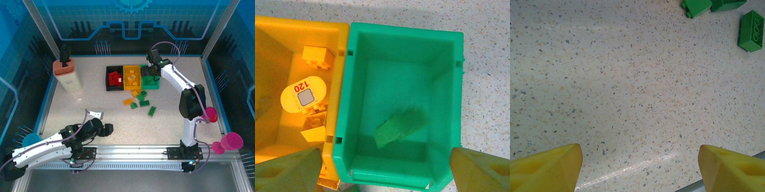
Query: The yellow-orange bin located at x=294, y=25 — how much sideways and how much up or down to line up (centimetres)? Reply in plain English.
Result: Jog 9.9 cm to the left and 6.8 cm up.
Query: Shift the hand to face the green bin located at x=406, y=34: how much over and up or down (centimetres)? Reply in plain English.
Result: It needs 2.3 cm to the right and 5.9 cm up.
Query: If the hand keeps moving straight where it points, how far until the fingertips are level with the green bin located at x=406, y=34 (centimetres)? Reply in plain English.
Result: Looks like 10.8 cm.
